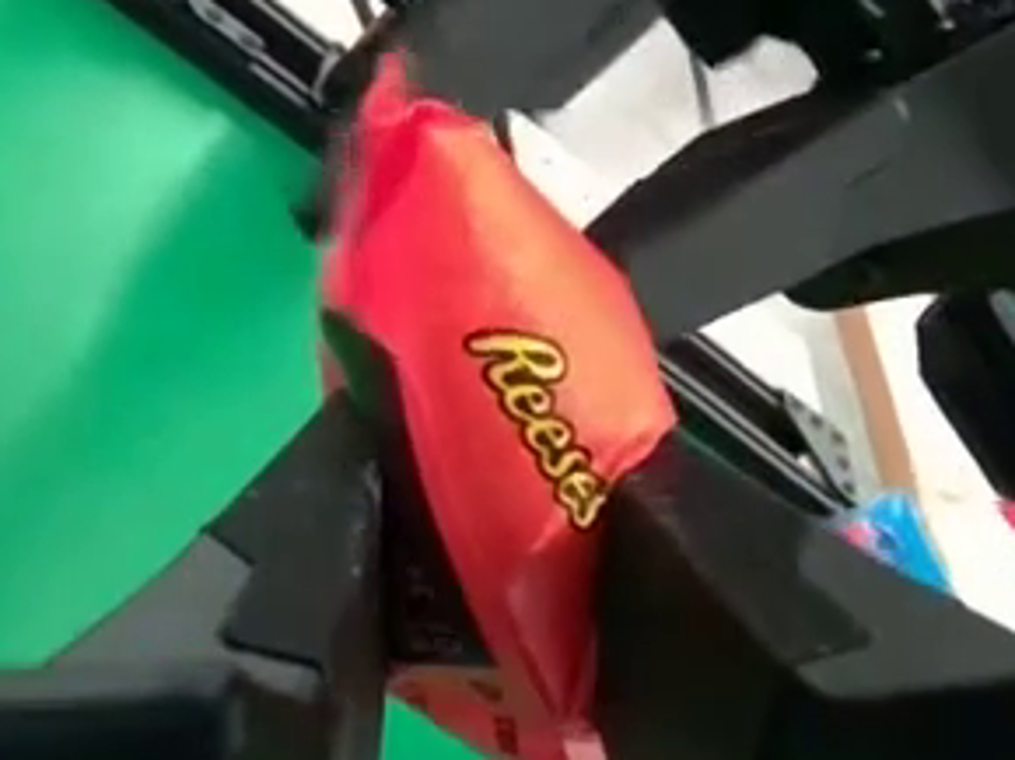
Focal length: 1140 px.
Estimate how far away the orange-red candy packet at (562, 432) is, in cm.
9.6
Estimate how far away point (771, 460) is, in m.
0.65
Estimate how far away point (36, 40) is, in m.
0.49
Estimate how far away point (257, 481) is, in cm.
8.3
